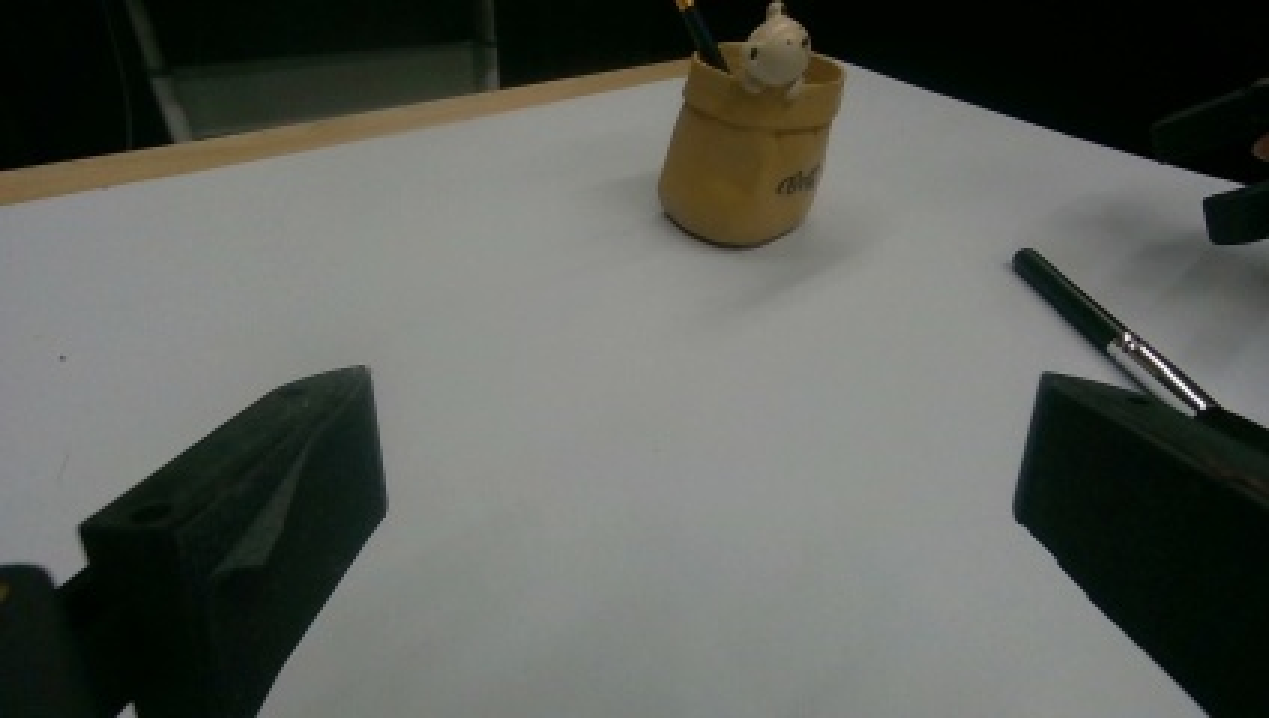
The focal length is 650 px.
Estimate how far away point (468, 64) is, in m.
1.695
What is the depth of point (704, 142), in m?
0.300
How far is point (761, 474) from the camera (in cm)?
21.1
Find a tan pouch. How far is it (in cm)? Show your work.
Location: (743, 172)
Opposite edges: (673, 126), (821, 163)
Span in the image = √((821 − 673)² + (163 − 126)²) = 153 px
Actual span ≈ 7.3 cm
Distance = focal length × actual span / span in the image = 650 × 7.3 / 153 = 31.0 cm
